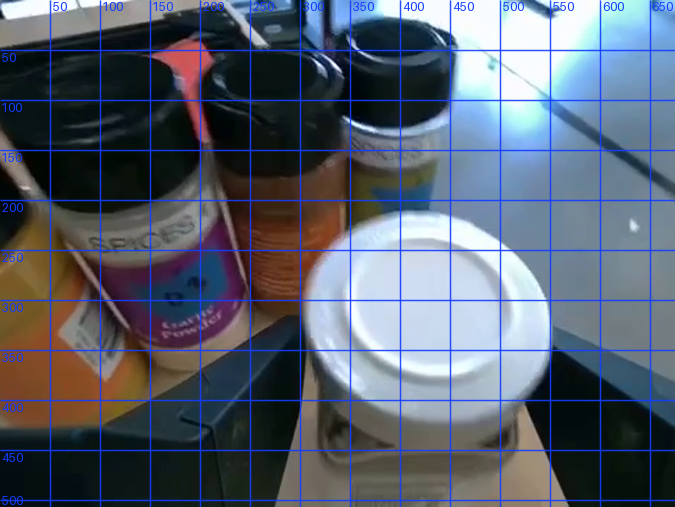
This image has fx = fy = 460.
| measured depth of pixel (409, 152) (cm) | 16 |
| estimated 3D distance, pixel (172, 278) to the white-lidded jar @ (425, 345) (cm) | 10 |
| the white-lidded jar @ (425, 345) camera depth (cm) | 8 |
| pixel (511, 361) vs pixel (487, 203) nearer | pixel (511, 361) |
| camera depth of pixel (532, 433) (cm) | 17 |
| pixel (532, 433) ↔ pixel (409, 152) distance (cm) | 12 |
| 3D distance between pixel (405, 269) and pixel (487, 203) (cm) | 147 |
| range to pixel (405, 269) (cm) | 8 |
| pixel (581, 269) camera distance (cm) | 128 |
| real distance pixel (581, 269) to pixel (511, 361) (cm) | 138 |
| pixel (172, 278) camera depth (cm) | 15 |
